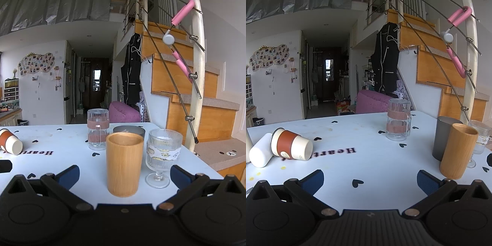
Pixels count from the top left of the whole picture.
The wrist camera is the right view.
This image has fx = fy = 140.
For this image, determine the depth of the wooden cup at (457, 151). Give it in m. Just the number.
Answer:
0.254
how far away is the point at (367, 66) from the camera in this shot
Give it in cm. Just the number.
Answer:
223.3
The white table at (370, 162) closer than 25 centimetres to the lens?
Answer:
no
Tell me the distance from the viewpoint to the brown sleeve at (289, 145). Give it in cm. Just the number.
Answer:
30.7
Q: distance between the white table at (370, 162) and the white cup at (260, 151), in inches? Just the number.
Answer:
11.5
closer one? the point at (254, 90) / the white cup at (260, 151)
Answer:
white cup at (260, 151)
